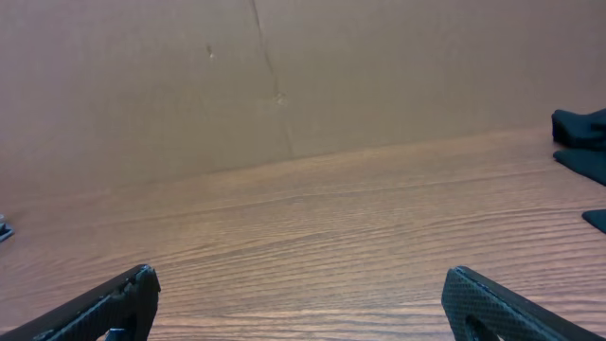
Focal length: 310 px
I'd like the distance from the camera to point [66, 155]. About 27.0 inches
Which one is more distant from the lens: point [134, 302] or point [591, 127]? Point [591, 127]
Distance of point [36, 223] from the lens? About 24.8 inches
What depth does the camera see point [90, 158] at? About 27.0 inches
